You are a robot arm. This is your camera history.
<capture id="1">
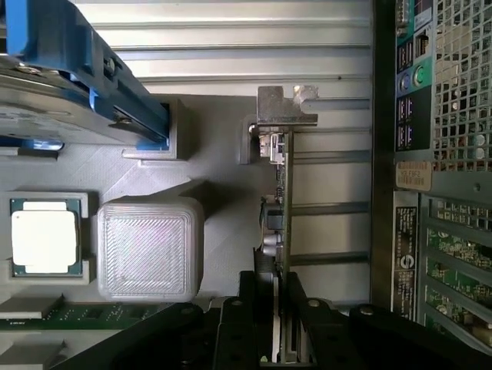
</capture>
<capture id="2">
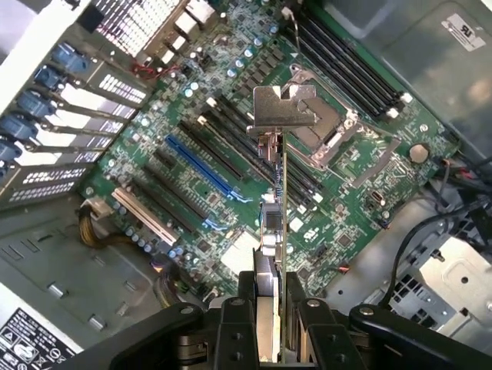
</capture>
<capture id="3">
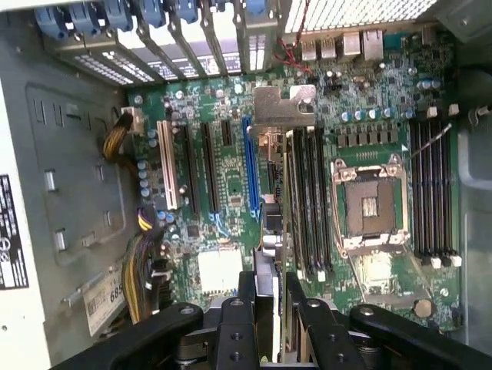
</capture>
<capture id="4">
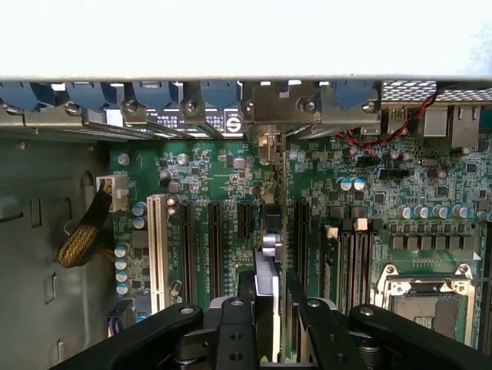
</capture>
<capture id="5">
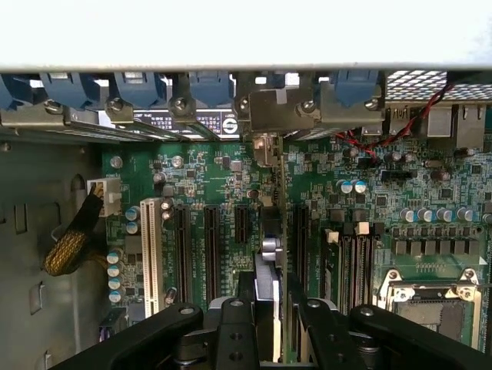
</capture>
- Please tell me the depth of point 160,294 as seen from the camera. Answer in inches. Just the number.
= 8.1
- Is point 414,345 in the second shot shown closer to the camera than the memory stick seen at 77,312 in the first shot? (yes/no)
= Yes.
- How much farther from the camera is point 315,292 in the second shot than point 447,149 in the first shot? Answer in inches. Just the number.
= 7.1
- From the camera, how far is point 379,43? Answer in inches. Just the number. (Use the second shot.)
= 11.4
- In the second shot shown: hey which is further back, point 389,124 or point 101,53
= point 389,124
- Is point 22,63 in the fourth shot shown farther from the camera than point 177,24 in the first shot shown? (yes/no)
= No.
